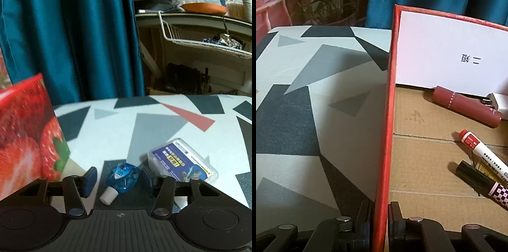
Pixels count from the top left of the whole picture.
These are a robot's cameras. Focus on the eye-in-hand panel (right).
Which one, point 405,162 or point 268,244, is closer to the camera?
point 268,244

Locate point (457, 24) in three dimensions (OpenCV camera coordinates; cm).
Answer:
(10.1, -13.8, 32.0)

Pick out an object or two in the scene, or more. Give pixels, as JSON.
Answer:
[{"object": "red box", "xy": [384, 154]}]

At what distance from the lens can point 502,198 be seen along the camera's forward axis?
252 mm

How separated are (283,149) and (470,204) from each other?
0.735 ft

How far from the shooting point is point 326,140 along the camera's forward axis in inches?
12.18

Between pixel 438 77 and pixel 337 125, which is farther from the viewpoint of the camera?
pixel 438 77

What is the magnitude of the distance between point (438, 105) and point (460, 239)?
0.29m

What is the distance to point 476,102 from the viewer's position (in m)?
0.35

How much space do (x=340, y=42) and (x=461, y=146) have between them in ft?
1.04

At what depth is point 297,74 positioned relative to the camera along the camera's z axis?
40.4cm

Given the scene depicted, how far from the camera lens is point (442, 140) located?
32.0 cm

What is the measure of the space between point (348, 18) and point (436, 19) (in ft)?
3.16

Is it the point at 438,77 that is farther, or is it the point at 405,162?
the point at 438,77

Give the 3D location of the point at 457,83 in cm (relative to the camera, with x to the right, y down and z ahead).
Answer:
(11.2, -6.5, 36.9)

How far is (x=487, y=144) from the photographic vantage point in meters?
0.32

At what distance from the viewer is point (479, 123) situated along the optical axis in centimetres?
34.7

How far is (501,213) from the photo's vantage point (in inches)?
9.82
